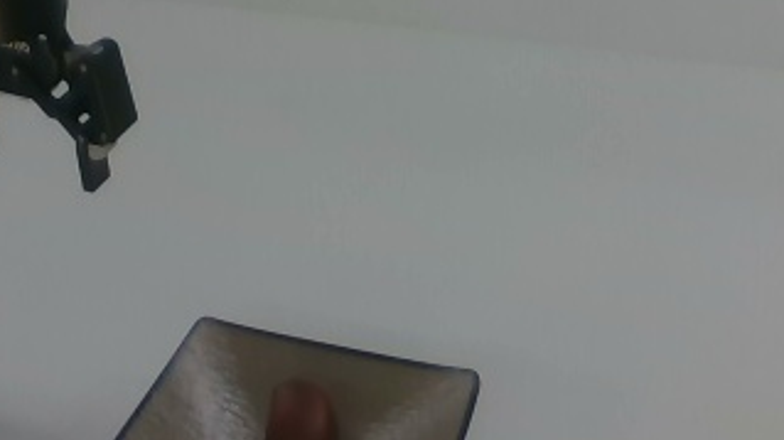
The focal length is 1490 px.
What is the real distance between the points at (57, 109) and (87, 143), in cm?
2.9
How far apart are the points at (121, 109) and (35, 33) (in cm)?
7.3
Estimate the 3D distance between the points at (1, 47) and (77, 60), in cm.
5.7
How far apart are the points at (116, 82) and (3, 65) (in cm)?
7.3
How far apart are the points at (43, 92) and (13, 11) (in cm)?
6.0
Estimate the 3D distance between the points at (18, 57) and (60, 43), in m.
0.027
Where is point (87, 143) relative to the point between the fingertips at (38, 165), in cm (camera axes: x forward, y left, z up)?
-5.4, -3.7, 1.6
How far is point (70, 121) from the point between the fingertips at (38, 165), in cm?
7.0
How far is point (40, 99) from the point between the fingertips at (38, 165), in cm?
7.6
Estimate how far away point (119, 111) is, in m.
0.905
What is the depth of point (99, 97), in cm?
87.9
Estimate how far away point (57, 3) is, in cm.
88.0
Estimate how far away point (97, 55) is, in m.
0.873
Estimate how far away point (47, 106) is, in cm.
89.9
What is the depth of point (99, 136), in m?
0.897
